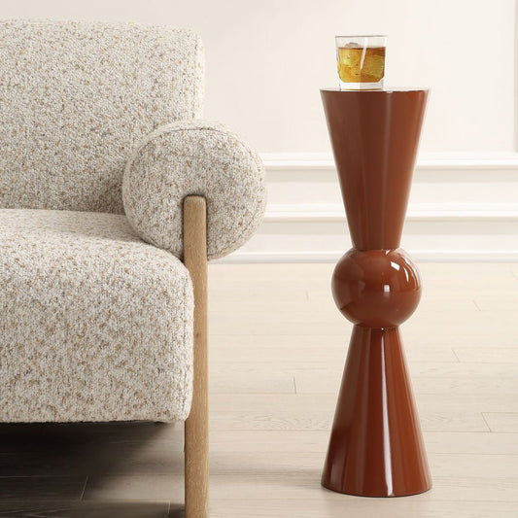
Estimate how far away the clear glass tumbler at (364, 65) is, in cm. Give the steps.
Opposite edges: (361, 35), (361, 89)
True size ≈ 7.7 cm
Size in pixels = 89 - 35 = 54 px
Focal length ≈ 2180 px
Depth = focal length * true size / size in pixels = 2180 * 7.7 / 54 = 310.9 cm
